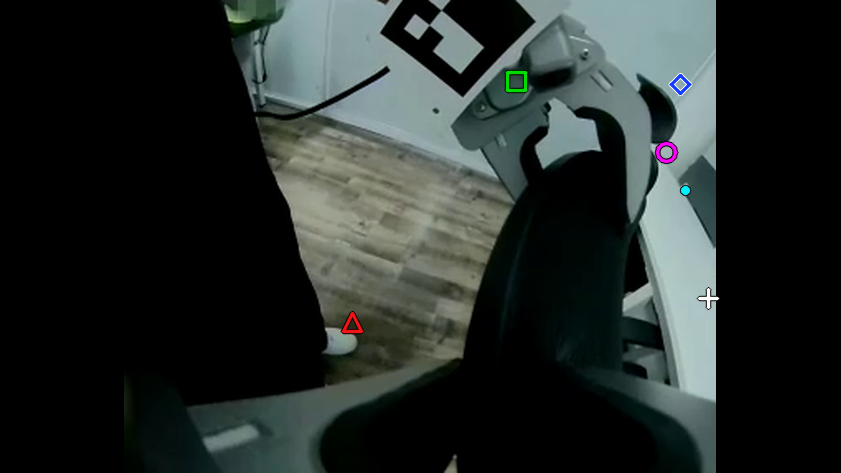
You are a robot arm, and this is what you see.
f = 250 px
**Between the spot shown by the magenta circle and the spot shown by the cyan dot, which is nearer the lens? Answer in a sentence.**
Of the spot shown by the cyan dot and the spot shown by the magenta circle, the camera is closer to the spot shown by the cyan dot.

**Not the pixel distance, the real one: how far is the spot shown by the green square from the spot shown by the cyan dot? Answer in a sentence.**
distance from the spot shown by the green square to the spot shown by the cyan dot is roughly 1791 mm

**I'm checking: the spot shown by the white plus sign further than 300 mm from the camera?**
Yes.

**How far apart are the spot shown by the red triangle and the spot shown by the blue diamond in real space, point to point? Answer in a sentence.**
Going straight from the spot shown by the red triangle to the spot shown by the blue diamond covers 2338 mm.

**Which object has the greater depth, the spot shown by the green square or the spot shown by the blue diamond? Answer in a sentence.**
Of the two, the spot shown by the green square and the spot shown by the blue diamond, the farther is the spot shown by the blue diamond.

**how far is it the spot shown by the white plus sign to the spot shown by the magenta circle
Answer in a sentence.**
Taking depth into account, the spot shown by the white plus sign and the spot shown by the magenta circle are 1283 mm apart.

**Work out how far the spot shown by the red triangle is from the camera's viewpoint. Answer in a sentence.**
The distance from the camera to the spot shown by the red triangle is 1160 mm.

